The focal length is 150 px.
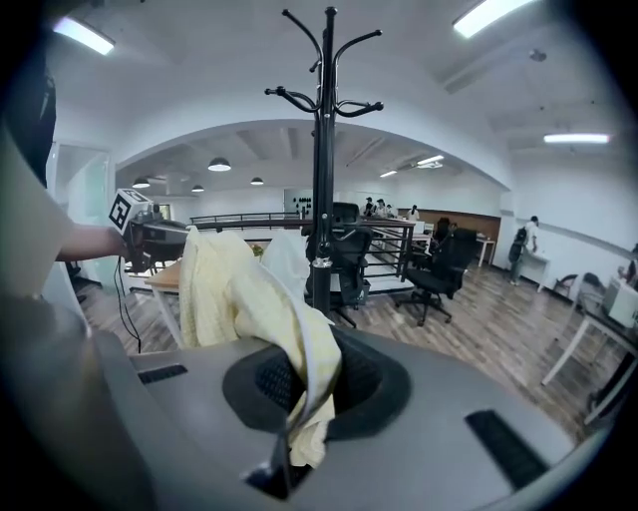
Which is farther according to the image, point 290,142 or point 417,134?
point 290,142

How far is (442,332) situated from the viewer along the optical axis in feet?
3.933

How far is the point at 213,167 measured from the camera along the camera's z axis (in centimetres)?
263.5

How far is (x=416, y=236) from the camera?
2.510 metres

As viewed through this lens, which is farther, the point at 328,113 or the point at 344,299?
the point at 344,299

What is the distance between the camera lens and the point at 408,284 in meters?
2.098

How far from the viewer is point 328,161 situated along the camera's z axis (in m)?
0.320

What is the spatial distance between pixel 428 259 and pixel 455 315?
36.72 inches

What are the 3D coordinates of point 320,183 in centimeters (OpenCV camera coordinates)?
(-0.2, -16.6, 33.5)

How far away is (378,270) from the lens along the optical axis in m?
2.266

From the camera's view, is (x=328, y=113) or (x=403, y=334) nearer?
(x=328, y=113)

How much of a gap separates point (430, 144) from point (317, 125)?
2283mm

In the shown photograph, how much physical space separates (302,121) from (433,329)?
2653 millimetres

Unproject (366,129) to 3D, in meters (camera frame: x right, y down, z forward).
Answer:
(0.545, -1.504, 1.475)

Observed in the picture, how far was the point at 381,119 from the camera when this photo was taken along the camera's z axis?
4.589 ft

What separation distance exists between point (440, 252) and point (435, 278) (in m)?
0.471

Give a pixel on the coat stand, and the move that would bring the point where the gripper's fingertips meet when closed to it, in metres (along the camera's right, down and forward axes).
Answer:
(322, 150), offset (0.010, -0.293, 0.203)

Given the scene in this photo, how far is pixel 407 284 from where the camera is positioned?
209.7cm
